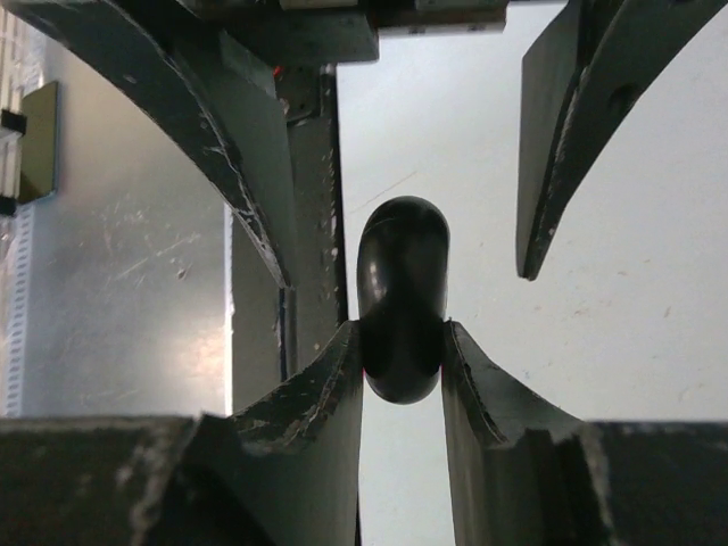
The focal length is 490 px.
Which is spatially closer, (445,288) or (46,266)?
(445,288)

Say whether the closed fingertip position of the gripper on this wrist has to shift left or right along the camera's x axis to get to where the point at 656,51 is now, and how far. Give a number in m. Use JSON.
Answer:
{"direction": "right", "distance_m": 0.050}

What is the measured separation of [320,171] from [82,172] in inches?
14.25

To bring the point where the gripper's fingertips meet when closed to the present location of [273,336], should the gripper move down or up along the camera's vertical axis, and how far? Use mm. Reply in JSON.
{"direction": "down", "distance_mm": 40}

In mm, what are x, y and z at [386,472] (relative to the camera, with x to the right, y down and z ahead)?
(18, 159, 387)

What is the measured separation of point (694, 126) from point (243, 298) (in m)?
0.40

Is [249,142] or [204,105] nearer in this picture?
[204,105]

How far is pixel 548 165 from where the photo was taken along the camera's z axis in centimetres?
13.0

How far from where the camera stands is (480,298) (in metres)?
0.37

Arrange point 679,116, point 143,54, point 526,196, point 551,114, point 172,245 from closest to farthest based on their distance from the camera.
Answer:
point 143,54 → point 551,114 → point 526,196 → point 679,116 → point 172,245

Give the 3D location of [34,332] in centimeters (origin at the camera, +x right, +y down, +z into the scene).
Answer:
(-40.4, 7.4, 63.7)

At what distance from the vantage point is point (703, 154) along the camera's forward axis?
30.5cm

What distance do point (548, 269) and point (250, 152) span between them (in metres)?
0.27

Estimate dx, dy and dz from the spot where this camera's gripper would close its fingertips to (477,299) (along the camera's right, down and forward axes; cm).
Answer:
(7.4, 0.3, 22.0)

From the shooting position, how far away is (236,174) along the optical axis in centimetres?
13.9

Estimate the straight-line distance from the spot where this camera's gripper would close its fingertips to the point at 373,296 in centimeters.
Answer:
2.7

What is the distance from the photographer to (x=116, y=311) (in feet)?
1.86

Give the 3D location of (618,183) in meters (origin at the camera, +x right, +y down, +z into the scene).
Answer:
(0.179, -0.063, 0.329)

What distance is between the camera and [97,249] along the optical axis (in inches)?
23.65

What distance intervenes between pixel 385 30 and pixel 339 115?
1.064 feet

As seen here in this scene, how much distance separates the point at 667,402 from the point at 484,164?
214 mm

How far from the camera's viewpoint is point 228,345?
18.88 inches

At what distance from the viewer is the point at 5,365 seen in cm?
65.9

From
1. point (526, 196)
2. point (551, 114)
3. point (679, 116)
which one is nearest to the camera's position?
point (551, 114)

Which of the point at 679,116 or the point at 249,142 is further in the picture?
the point at 679,116

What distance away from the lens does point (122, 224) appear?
584 mm

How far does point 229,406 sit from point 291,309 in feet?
0.36
